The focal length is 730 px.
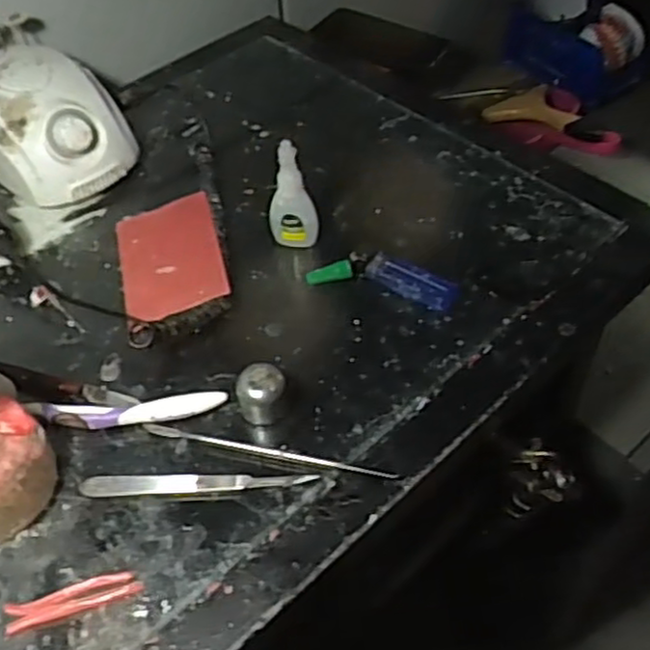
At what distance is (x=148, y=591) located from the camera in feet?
1.286

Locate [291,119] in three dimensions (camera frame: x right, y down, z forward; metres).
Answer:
(-0.030, -0.187, 0.663)

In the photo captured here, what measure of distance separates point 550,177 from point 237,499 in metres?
0.365

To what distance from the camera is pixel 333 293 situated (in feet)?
1.707

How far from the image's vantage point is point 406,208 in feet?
1.872

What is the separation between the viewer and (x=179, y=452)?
1.474 ft

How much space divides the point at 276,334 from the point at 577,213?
0.808 feet

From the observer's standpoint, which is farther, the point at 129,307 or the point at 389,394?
the point at 129,307

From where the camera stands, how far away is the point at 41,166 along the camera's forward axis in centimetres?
56.9

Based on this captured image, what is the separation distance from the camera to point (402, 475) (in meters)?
0.429

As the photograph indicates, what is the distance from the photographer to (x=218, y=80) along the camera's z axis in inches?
27.87

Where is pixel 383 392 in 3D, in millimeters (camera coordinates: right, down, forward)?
(37, 43, 466)

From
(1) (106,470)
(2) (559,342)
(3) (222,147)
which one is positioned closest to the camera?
(1) (106,470)

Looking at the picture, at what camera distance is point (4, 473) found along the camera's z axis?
0.392 m

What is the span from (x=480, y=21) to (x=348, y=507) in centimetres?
72.4

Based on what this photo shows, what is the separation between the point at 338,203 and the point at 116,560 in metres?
0.314

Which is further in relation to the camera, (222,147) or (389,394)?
(222,147)

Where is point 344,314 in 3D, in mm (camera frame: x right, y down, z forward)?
(14, -7, 509)

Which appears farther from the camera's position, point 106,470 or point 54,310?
point 54,310

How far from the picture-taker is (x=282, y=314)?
1.688 ft

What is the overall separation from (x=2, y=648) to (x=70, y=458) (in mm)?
111

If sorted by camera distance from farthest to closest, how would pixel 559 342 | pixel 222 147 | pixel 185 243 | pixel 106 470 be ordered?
1. pixel 222 147
2. pixel 185 243
3. pixel 559 342
4. pixel 106 470

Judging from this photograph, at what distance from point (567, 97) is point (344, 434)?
1.984ft
